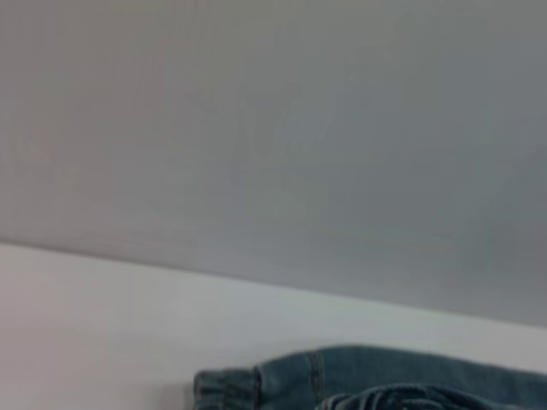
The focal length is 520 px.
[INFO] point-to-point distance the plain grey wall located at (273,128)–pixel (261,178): 1.6 inches
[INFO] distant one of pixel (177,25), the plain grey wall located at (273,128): the plain grey wall located at (273,128)
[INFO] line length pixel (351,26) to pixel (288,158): 3.9 inches
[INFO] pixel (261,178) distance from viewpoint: 15.1 inches
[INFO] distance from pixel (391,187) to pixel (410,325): 5.2 inches
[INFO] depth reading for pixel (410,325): 17.9 inches
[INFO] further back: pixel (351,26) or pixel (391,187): pixel (391,187)
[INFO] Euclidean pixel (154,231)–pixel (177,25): 6.2 inches
